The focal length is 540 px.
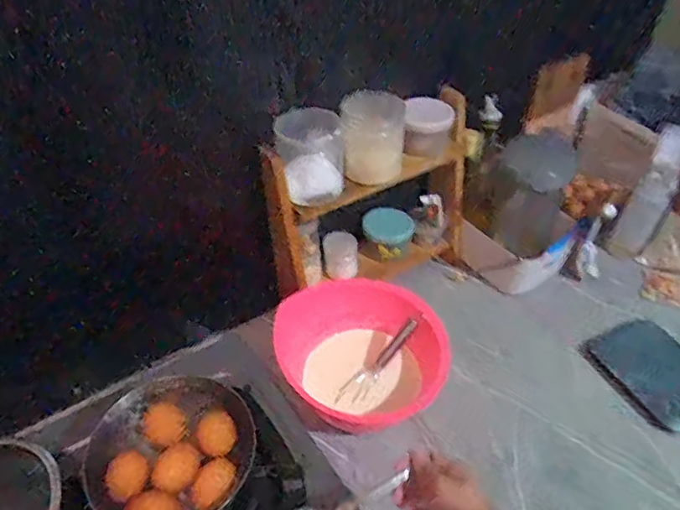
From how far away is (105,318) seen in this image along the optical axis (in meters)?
0.757

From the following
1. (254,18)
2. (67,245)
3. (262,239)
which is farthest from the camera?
(262,239)

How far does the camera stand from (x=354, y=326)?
0.827 meters

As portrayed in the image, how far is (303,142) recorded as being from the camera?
2.389ft

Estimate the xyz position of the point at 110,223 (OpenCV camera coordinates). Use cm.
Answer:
(-31.3, -4.3, 73.2)

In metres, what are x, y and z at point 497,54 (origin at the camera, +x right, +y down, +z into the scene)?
(0.210, -0.268, 0.716)

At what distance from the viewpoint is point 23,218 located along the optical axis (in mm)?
675

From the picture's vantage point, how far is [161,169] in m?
0.730

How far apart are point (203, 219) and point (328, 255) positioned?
0.690 ft

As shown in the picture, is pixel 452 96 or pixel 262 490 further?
pixel 452 96

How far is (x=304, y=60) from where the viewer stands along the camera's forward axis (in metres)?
0.672

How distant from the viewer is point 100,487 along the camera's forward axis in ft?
1.682

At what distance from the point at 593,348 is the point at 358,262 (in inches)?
15.76

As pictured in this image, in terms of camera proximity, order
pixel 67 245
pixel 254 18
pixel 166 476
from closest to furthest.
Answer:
pixel 166 476 → pixel 254 18 → pixel 67 245

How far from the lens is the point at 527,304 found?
937 millimetres

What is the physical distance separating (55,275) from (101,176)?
0.144 m

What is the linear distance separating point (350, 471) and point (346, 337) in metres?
0.190

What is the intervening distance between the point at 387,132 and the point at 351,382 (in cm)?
36.1

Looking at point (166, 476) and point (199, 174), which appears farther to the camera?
point (199, 174)

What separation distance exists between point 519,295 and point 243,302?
476mm

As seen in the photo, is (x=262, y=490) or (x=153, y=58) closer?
(x=262, y=490)

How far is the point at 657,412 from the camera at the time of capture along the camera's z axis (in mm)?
773

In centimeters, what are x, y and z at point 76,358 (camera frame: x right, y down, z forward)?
(-36.7, 14.4, 74.9)
